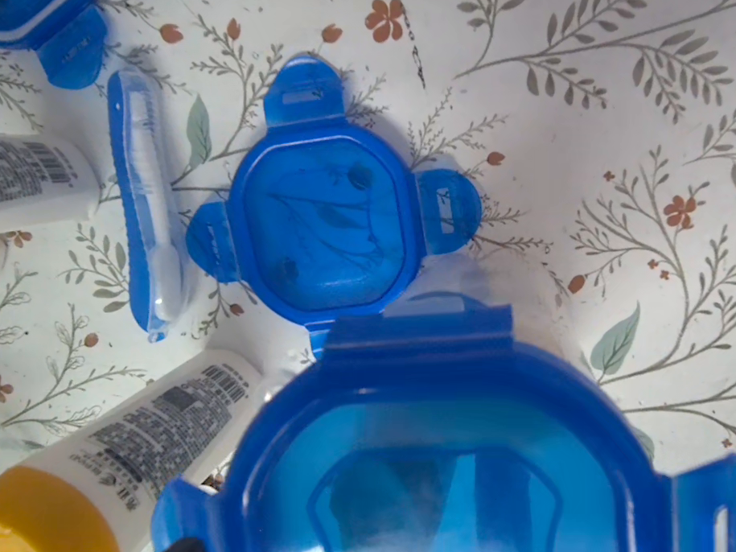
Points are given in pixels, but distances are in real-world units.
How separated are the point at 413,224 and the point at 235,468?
0.146 meters

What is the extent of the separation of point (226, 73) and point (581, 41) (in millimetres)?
151

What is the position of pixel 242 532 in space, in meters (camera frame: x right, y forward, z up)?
(-0.020, 0.101, -0.042)

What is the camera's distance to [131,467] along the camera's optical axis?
19.3 centimetres

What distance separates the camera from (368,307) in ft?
0.806

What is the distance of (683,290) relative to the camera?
8.27 inches

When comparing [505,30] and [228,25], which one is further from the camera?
[228,25]

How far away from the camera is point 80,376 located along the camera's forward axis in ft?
0.980

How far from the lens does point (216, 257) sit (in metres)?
0.262

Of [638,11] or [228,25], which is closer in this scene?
[638,11]

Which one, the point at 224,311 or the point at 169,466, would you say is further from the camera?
the point at 224,311

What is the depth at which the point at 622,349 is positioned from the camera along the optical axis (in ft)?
0.729

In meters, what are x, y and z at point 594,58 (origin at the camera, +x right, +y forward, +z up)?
(0.092, 0.203, 0.082)

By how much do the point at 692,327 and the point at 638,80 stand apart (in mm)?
101

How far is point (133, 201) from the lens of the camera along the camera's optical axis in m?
0.254

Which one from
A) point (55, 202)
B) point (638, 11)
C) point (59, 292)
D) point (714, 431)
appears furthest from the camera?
point (59, 292)

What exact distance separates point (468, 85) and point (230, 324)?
0.492ft

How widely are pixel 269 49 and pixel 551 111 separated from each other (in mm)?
122

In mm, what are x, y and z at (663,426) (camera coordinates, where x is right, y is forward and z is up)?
(134, 224, -64)

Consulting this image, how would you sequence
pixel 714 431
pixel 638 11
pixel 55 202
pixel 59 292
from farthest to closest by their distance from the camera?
pixel 59 292
pixel 55 202
pixel 714 431
pixel 638 11

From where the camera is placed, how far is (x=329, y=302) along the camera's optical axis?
0.827 ft

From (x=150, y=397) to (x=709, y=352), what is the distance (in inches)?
8.97

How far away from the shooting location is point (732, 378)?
21.1 centimetres
